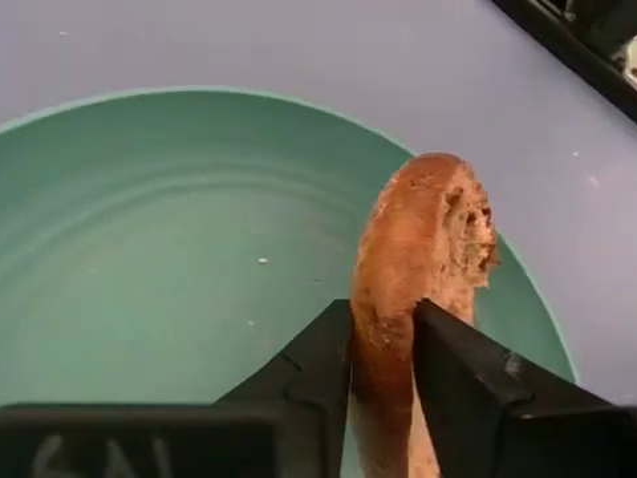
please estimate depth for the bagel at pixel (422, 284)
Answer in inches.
About 3.6 in.

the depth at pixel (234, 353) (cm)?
About 15.5 cm.

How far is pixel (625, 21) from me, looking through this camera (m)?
About 0.295 m.

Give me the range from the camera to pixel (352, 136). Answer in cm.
About 17.2 cm.

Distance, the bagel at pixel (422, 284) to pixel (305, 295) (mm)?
About 85 mm.

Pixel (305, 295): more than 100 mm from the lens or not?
Yes.

